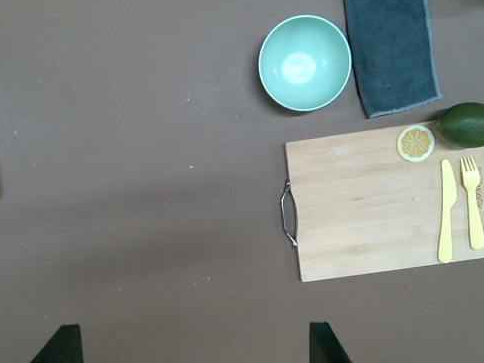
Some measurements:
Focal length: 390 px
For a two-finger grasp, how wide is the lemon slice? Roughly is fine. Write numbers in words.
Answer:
six centimetres
